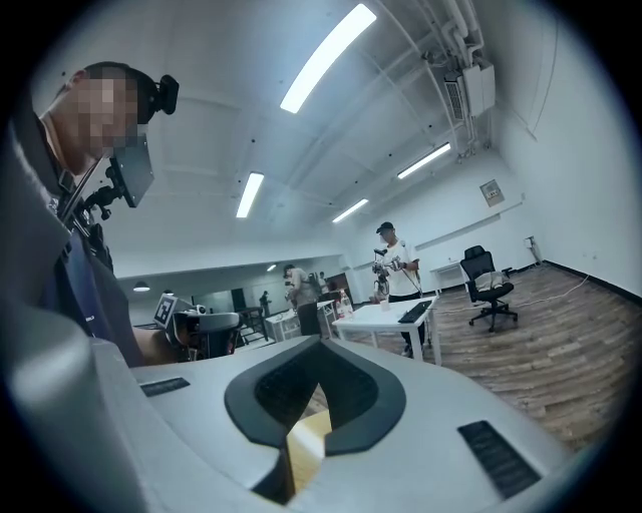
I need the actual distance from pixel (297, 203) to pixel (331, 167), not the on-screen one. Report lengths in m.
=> Approximately 1.53 metres.
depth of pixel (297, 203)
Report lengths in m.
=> Approximately 4.32 metres.
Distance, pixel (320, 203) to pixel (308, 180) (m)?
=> Approximately 1.06 metres.
